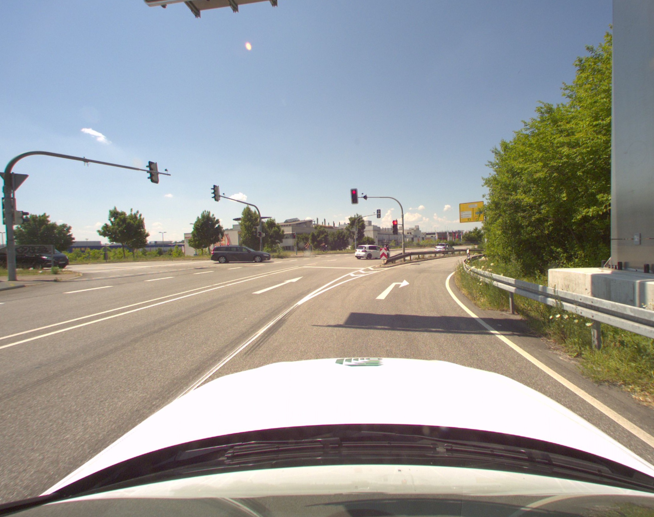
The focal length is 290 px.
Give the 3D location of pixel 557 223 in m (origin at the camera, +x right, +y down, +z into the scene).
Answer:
(8.94, -1.32, 10.29)

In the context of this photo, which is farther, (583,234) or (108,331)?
(583,234)

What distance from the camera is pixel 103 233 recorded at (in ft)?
152

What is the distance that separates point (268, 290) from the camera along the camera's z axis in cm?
996

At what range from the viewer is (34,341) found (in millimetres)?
4987

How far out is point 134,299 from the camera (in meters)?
8.47

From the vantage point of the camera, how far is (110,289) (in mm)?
10474

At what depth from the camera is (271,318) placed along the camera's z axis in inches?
242

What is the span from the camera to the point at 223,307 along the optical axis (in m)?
7.39

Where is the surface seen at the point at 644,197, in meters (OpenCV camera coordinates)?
(5.87, -1.11, 4.74)

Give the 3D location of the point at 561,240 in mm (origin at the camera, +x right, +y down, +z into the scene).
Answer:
(9625, -735, 10875)

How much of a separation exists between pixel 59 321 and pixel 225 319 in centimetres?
314

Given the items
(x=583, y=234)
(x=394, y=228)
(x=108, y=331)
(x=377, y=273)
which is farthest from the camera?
(x=394, y=228)

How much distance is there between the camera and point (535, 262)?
10.4 meters

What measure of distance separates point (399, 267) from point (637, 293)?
14.2 metres

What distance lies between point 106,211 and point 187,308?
5091 centimetres

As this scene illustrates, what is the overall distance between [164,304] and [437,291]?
7.93 meters

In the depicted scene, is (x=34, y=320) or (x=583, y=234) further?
(x=583, y=234)

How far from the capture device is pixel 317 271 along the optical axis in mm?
16466

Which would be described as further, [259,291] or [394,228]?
[394,228]

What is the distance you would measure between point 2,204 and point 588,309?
65.2ft

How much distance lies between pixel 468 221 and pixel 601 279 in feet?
160

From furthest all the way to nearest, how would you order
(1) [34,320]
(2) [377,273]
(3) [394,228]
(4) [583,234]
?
1. (3) [394,228]
2. (2) [377,273]
3. (4) [583,234]
4. (1) [34,320]
